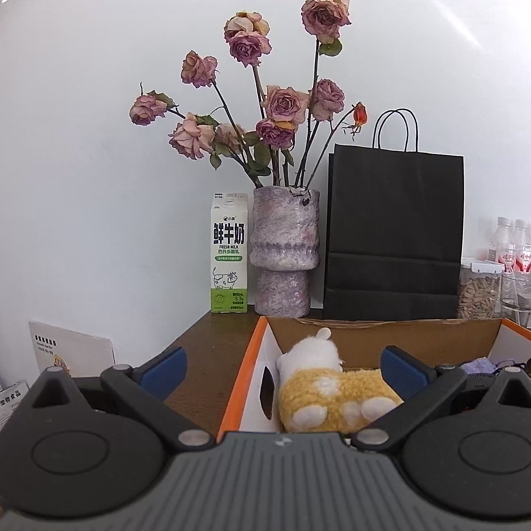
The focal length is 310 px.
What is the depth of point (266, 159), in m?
0.516
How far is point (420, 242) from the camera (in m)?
0.506
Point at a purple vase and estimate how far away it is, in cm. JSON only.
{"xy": [285, 240], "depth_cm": 52.1}
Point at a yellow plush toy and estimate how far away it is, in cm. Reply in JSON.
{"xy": [319, 397], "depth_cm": 21.1}
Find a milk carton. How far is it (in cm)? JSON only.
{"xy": [228, 266], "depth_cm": 56.9}
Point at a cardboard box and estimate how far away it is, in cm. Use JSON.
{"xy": [455, 342], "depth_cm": 34.1}
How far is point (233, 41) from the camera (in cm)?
33.9
